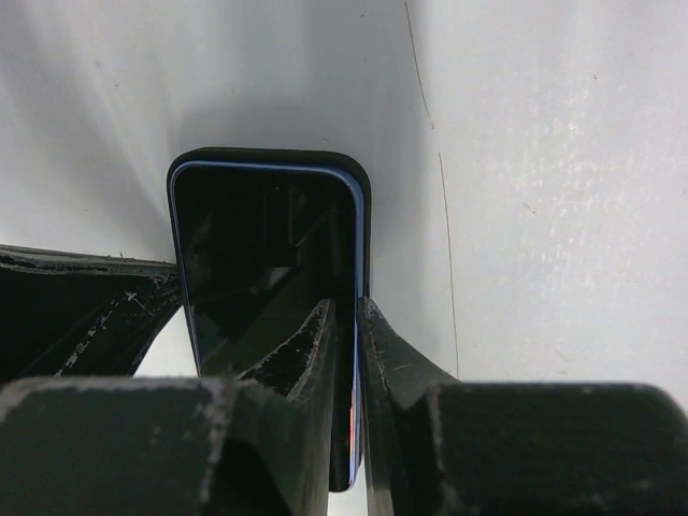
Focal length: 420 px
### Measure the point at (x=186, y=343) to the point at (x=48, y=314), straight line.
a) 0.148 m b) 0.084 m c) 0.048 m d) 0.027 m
b

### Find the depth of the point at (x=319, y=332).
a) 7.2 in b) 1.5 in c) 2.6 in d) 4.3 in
d

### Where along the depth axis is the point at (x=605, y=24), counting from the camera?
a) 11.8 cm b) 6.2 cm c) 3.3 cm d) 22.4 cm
a

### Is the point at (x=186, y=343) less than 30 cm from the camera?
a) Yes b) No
a

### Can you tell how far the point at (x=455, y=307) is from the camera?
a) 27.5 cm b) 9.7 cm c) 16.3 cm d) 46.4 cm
c

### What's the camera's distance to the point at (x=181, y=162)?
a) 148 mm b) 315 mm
a

